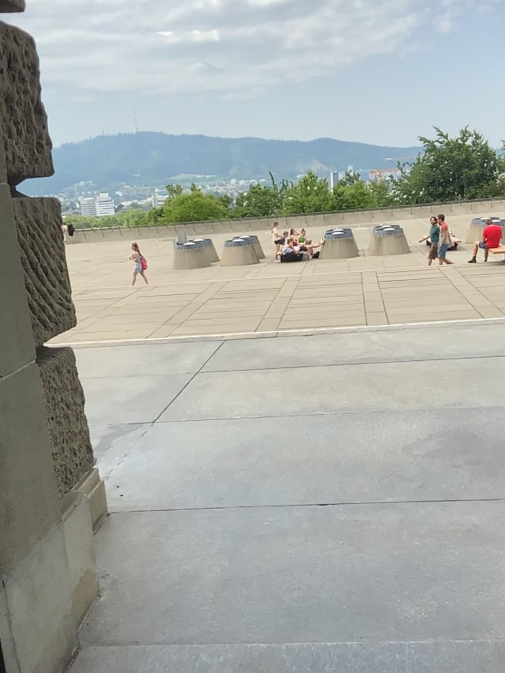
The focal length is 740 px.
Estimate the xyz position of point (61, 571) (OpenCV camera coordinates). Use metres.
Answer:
(-0.61, 0.75, 2.35)

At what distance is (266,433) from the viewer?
4.43m

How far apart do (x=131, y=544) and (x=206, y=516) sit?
381mm

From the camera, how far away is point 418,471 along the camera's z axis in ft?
11.8

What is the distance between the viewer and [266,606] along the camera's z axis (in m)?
2.52

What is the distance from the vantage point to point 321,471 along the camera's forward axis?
373 cm

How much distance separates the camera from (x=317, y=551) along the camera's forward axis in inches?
113

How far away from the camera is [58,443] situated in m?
2.41

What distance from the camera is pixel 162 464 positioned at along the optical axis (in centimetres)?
398

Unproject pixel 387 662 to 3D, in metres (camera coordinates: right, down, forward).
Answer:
(0.40, 0.96, 2.14)

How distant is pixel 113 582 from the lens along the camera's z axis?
2.75m

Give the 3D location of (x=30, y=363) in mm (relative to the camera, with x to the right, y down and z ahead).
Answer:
(-648, 80, 2186)

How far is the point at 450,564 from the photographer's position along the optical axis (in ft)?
8.73
